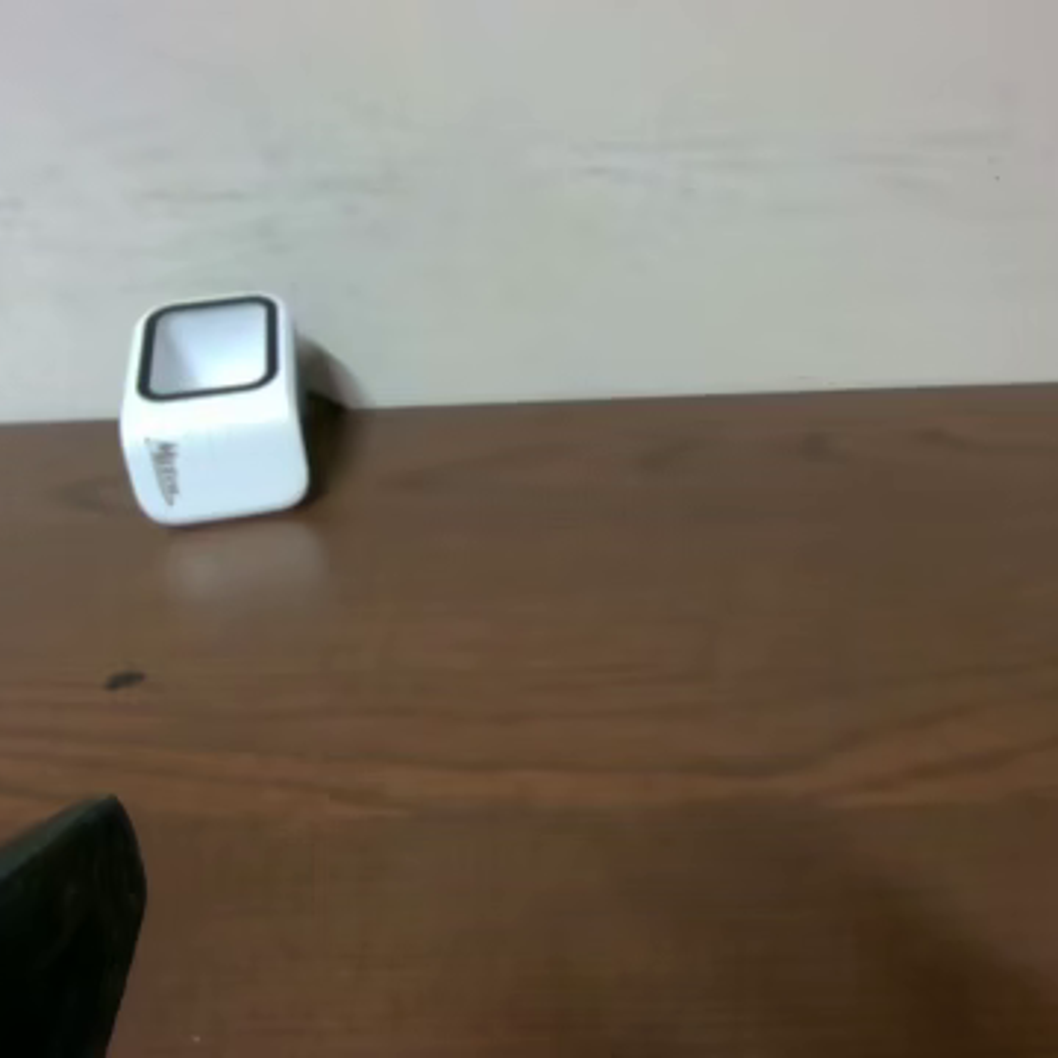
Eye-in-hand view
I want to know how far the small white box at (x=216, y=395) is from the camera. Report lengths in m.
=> 0.476 meters
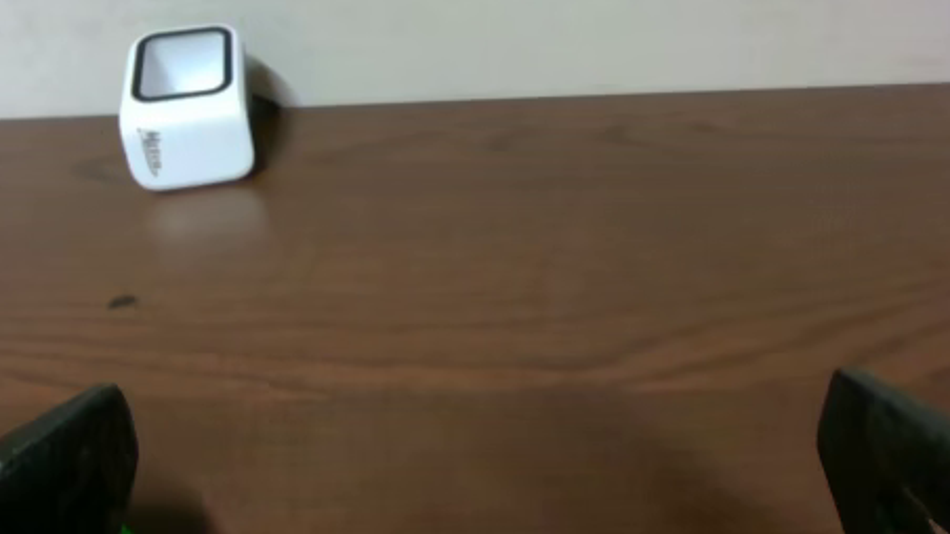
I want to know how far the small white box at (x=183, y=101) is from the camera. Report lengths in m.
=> 0.471 meters
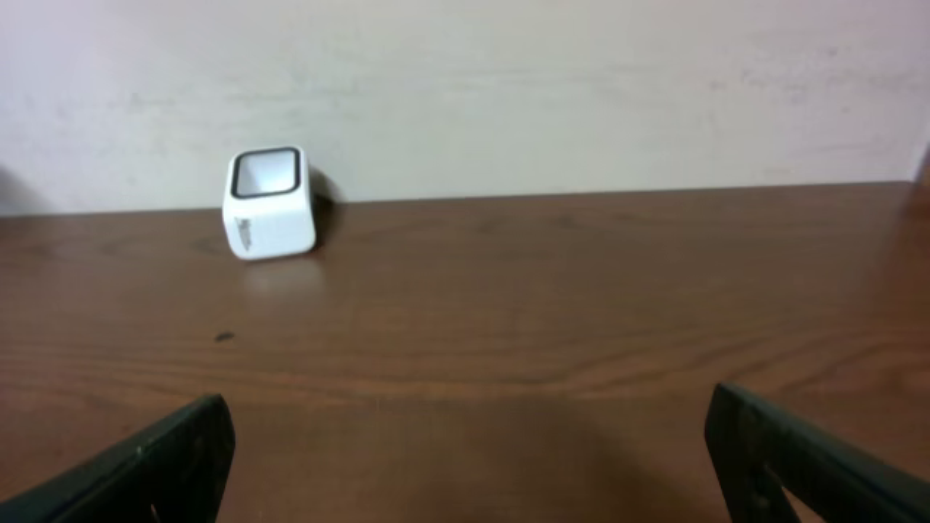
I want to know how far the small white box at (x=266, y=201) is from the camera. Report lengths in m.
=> 0.469 meters
